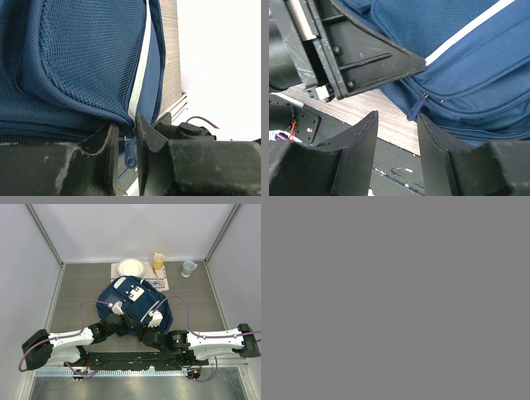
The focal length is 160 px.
[request] How much reach is still needed along the approach axis to get level with the bag located at (464,49) (mm)? Number only.
[reply] 51
[request] Sideways adjustment for the bag located at (464,49) (mm)?
[reply] 65 right
